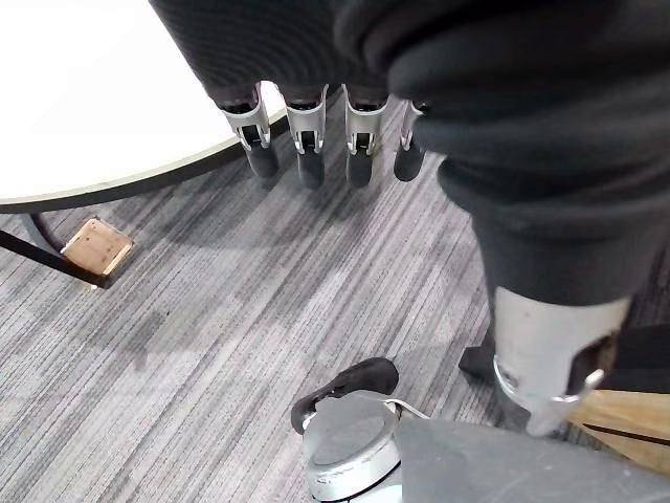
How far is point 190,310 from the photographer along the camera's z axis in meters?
0.633

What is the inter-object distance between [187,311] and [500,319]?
656 millimetres

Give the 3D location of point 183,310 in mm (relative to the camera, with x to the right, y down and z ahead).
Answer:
(-321, 99, 633)

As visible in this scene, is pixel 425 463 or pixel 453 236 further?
pixel 453 236

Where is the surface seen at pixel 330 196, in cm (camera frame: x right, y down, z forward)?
(-3.2, -14.8, 72.4)

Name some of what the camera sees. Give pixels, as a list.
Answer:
- round white table [95,95]

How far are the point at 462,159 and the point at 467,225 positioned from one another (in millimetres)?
694

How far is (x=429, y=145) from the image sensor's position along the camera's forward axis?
69mm

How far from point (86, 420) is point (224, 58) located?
73.7cm

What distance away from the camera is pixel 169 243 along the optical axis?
67.7cm

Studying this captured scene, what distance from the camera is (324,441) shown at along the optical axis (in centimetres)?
26.2

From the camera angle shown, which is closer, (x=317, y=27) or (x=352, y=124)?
(x=317, y=27)

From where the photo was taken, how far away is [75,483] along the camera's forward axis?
538 mm

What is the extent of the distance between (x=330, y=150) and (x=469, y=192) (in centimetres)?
74.2

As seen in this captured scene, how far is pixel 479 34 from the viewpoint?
4.8 cm

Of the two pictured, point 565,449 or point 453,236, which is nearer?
point 565,449

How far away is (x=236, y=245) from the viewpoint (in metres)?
0.679

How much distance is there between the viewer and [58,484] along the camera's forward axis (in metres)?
0.536
